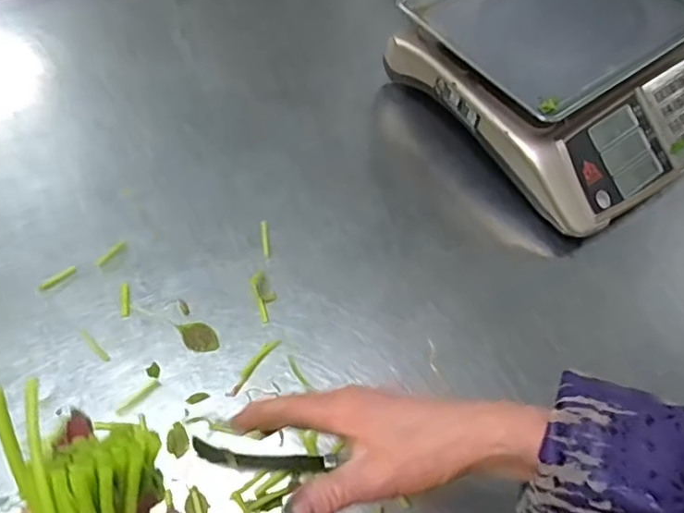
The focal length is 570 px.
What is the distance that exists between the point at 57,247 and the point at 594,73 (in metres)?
0.605

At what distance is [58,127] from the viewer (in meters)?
0.689

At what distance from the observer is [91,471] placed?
0.235 metres

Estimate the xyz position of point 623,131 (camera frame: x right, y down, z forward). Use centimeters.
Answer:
(31.5, -13.9, 63.1)

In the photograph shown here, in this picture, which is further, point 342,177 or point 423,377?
point 342,177

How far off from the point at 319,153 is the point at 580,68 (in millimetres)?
305

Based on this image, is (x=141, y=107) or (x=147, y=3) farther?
(x=147, y=3)

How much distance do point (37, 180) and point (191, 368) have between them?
0.970ft

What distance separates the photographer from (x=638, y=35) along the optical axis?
65.9 centimetres

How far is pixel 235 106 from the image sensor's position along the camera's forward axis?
71.6cm

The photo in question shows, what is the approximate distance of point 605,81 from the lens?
60.8cm

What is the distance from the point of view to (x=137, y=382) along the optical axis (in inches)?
21.49

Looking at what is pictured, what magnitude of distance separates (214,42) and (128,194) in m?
0.258

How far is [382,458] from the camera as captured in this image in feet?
0.979

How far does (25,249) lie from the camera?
61.3cm

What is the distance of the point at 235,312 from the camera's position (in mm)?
581

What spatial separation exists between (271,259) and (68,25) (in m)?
0.470

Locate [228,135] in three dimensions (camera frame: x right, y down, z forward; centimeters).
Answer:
(-13.7, -14.7, 69.6)

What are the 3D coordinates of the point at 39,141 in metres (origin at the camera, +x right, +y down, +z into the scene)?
(-0.355, -0.135, 0.679)

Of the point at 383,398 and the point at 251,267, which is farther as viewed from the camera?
the point at 251,267

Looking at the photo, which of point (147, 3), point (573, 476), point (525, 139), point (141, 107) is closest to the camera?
point (573, 476)

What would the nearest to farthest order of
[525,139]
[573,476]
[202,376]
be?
[573,476]
[202,376]
[525,139]

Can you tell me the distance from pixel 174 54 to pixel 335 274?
391 mm
